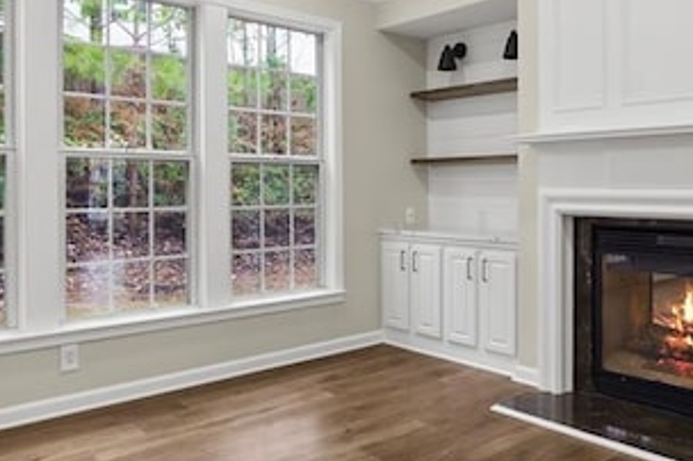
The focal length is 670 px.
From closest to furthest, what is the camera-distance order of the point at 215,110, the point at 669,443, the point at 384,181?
the point at 669,443 → the point at 215,110 → the point at 384,181

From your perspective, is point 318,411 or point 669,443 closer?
point 669,443

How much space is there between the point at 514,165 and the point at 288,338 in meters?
2.02

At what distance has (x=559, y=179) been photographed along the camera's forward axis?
3.76 meters

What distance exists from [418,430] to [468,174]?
2335mm

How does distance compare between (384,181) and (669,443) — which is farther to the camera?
(384,181)

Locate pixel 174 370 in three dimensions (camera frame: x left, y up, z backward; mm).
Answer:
(1017, -831, -4215)

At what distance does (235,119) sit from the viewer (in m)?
4.53

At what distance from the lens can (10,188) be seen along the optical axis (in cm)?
365

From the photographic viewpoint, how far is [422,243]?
4870 millimetres

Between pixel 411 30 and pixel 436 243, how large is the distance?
1665mm

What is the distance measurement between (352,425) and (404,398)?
52 cm

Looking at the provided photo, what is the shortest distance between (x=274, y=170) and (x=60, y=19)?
1.64 meters

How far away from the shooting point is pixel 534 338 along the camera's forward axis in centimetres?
410

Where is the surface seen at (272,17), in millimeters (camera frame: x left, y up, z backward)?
(488, 1448, -4538)

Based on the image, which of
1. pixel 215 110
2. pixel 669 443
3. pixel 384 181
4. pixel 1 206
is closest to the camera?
pixel 669 443

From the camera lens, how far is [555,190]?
3776mm

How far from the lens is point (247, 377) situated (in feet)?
14.5

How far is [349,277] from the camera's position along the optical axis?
5039 mm

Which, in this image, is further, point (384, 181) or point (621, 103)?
point (384, 181)

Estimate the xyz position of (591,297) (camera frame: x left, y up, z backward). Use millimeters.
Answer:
(-1401, -378, -3759)

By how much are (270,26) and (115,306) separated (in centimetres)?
210

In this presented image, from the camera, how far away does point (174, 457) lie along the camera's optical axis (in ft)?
10.5
